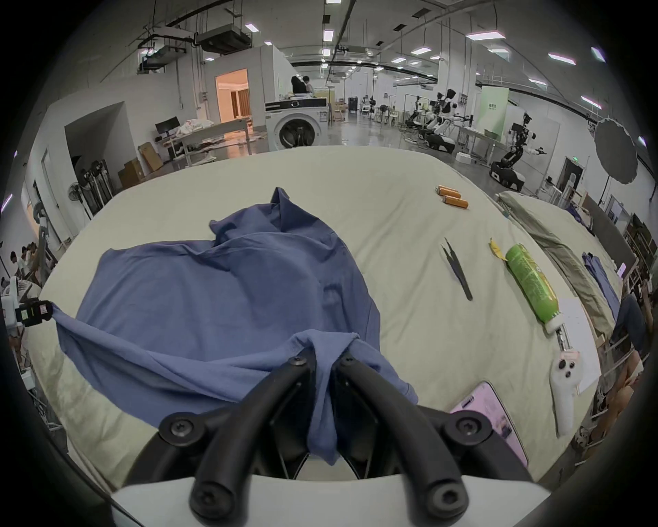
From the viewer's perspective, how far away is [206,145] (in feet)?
14.765

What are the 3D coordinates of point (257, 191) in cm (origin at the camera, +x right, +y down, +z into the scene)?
(-19.0, -19.3, 47.2)

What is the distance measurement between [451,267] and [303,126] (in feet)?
6.400

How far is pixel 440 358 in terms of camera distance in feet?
0.605

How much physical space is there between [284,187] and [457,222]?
43.5 cm

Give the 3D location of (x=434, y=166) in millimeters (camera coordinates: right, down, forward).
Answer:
(441, -411, 676)

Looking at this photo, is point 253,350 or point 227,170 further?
point 227,170

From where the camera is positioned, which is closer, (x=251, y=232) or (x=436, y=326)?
(x=436, y=326)

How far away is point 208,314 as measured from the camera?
22.5cm

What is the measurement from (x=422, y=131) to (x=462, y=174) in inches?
101.01

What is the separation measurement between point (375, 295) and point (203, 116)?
7477 mm

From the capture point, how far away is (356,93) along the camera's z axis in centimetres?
518.2

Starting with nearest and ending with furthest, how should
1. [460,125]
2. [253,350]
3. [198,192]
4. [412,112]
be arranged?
[253,350]
[198,192]
[460,125]
[412,112]

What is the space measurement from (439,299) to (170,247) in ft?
1.567

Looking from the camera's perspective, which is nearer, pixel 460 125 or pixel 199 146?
pixel 460 125

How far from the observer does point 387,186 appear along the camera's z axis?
0.480 meters

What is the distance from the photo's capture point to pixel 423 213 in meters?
0.392

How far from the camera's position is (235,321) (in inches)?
8.63

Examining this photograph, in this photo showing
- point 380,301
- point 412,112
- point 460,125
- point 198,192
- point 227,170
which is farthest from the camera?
point 412,112

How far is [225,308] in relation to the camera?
0.231 metres

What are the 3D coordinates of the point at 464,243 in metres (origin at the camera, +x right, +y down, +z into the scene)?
(0.265, -0.040, 0.323)

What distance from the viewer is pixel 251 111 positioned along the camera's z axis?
473.4 cm

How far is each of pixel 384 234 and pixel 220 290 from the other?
0.925 feet
